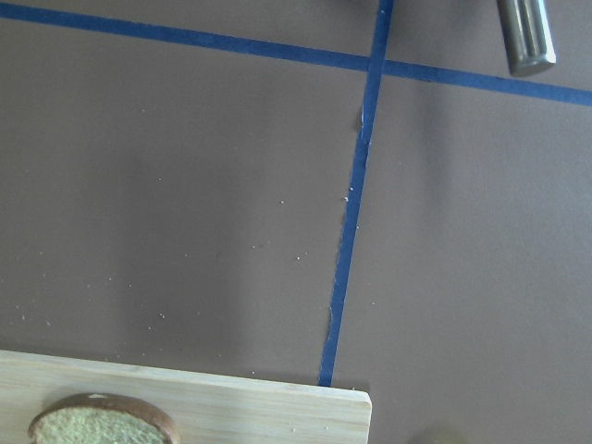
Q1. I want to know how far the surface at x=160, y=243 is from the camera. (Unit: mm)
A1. Around 319 mm

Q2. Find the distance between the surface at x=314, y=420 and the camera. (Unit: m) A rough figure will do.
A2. Around 0.32 m

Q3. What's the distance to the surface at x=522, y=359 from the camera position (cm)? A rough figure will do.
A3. Around 33 cm

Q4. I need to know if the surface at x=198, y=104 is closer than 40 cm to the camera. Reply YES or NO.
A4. YES

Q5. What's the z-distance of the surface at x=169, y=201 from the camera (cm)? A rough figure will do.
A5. Around 32 cm

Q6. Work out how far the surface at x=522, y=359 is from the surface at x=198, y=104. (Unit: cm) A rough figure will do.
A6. Around 31 cm

